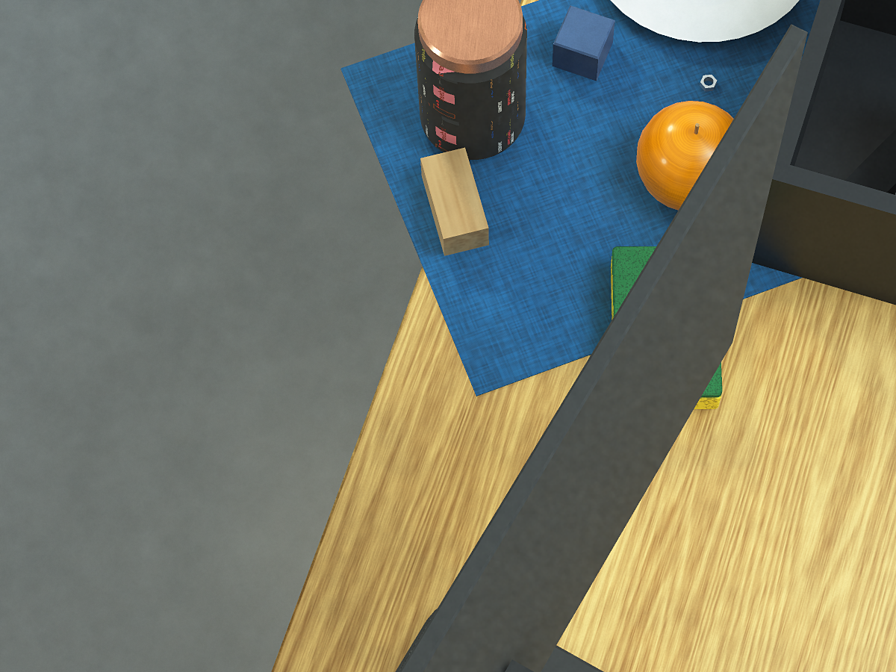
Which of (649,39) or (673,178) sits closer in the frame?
(673,178)

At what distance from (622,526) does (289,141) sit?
127.1 centimetres

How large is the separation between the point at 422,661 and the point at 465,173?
2.077 ft

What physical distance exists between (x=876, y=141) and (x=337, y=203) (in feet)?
3.310

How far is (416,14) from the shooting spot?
2513 millimetres

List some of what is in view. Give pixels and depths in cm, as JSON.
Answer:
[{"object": "block", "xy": [455, 201], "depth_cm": 146.4}, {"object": "jar", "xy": [471, 74], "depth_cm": 140.0}]

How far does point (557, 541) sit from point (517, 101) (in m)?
0.477

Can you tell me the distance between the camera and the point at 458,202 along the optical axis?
4.803 ft

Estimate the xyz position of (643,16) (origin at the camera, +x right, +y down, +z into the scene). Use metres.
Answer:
(0.130, -0.212, 1.527)

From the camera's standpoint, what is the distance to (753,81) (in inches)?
59.93

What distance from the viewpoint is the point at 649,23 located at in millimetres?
1524

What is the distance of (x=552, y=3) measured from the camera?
5.079 feet

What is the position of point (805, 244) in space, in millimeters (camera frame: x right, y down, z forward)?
(221, -57, 1424)

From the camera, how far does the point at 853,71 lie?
4.987 feet

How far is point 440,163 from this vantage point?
147.5 centimetres

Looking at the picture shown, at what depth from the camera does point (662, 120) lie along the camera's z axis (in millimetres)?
1447

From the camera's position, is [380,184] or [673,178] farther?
[380,184]
